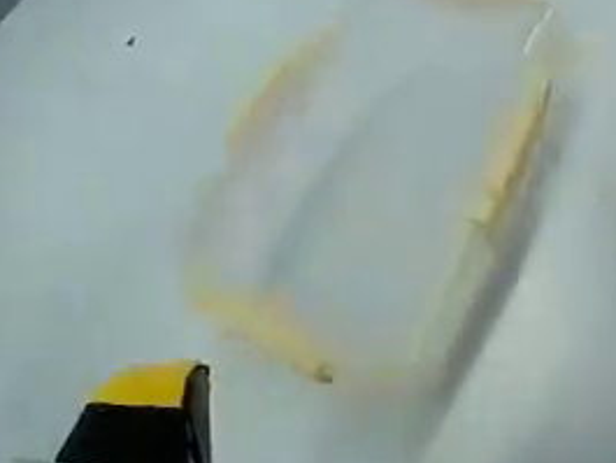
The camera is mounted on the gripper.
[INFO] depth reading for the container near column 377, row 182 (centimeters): 25
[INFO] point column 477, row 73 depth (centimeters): 25
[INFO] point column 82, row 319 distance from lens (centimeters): 30
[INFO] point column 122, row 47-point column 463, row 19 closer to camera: point column 463, row 19
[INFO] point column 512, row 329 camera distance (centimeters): 19
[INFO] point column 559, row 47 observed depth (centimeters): 24
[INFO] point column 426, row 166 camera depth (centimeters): 24
